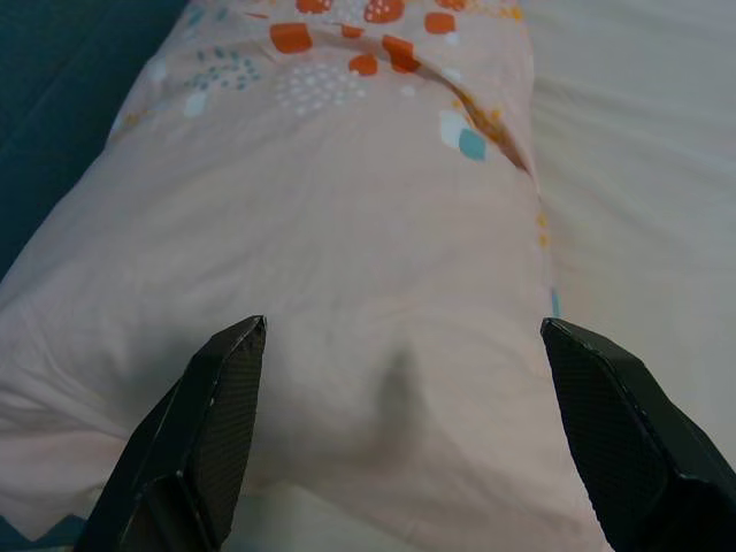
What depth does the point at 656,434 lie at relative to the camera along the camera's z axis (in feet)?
0.228

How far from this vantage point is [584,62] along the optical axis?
466 millimetres

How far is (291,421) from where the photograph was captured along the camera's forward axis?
0.648 ft

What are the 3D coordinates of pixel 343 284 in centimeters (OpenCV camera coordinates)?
(-1.5, 1.1, 22.2)

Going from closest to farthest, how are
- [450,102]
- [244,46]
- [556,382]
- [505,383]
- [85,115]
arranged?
[556,382] < [505,383] < [450,102] < [244,46] < [85,115]

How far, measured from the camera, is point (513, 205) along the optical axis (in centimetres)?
28.4

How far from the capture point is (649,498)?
6.9 cm

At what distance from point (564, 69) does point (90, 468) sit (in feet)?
1.760

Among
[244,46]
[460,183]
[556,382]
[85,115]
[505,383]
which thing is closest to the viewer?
[556,382]

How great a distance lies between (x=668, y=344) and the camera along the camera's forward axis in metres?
0.306

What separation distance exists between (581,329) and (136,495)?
0.303 feet

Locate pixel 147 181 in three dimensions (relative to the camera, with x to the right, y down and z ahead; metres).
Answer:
(-0.138, -0.049, 0.270)

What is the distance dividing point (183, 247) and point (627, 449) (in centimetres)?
21.8

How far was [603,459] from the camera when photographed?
0.268ft

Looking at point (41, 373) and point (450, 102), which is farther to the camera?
point (450, 102)

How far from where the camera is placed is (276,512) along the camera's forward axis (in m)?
0.289

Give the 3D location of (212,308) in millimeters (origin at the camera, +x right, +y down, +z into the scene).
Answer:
(-78, 22, 214)

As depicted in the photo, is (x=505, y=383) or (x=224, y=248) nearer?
(x=505, y=383)

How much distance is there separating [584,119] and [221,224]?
0.354 m

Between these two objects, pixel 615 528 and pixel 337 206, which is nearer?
pixel 615 528

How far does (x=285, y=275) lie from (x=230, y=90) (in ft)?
0.556

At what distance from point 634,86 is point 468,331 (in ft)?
1.210

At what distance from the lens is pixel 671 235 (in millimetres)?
351
